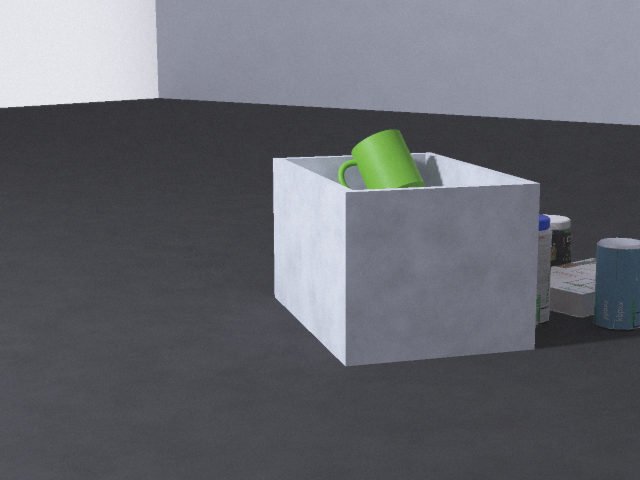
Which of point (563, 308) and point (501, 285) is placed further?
point (563, 308)

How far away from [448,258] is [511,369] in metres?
0.158

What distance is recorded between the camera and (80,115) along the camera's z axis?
18.057 ft

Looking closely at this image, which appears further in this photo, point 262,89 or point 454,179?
point 262,89

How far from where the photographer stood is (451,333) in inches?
55.16

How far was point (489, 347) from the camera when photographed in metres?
1.420

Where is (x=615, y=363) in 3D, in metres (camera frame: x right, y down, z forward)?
(0.372, 0.155, 1.376)

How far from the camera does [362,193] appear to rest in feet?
4.377

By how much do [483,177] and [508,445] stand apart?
0.519 m

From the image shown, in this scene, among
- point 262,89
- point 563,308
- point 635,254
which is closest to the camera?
point 635,254

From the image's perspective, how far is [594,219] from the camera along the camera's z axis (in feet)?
7.947

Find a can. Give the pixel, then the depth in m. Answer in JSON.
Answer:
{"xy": [617, 285], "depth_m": 1.507}

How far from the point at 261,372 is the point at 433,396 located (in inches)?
8.75

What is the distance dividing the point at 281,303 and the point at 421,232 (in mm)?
387

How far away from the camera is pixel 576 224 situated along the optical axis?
2361mm

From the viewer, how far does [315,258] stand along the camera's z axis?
1.479 m

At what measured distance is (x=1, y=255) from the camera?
6.753ft

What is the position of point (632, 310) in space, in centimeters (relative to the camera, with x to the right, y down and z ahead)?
(43.2, 9.8, 151.3)
